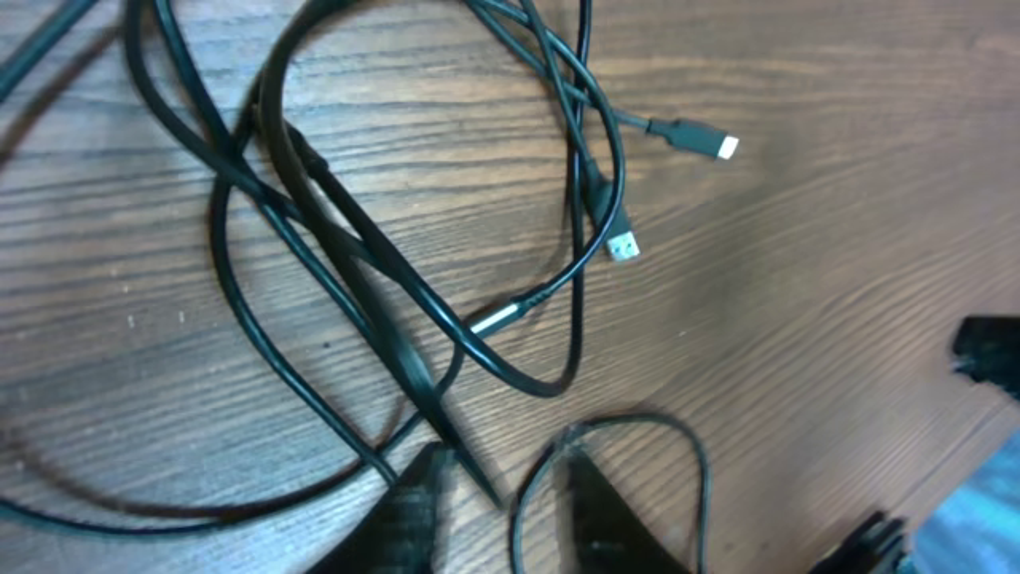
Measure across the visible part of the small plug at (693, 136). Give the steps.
Physical size ≈ 4.4 cm
Opposite edges: (647, 125), (735, 147)
Apparent size = √((735 - 647)² + (147 - 125)²) = 91 px
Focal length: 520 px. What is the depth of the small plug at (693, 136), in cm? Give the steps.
Distance from the camera = focal length × physical size / apparent size = 520 × 4.4 / 91 = 25.1 cm
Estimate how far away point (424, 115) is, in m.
0.193
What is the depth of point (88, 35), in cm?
14.2
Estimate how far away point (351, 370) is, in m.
0.191
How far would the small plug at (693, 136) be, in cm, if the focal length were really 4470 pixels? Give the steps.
Distance from the camera = focal length × physical size / apparent size = 4470 × 4.4 / 91 = 216.1 cm
